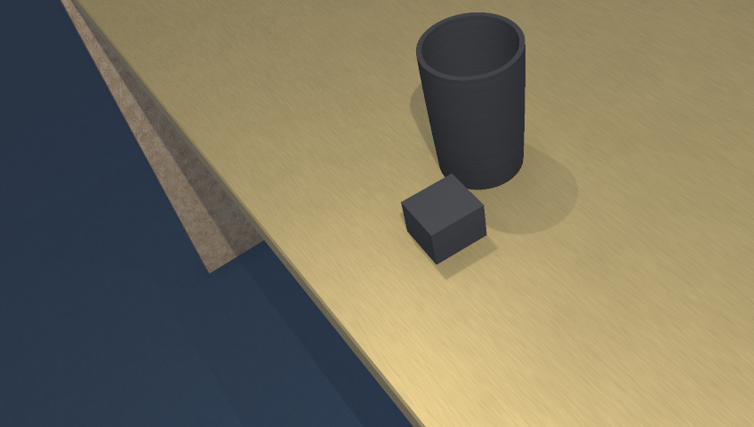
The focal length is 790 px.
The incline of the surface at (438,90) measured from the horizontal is 89°.
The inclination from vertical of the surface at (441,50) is 1°.
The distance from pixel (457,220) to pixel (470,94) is 102 mm.
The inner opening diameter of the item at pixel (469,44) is 79 mm.
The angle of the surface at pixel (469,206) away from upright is 89°.
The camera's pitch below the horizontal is 48°.
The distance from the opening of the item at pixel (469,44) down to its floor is 130 mm.
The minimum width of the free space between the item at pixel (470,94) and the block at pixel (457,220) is 17 mm.
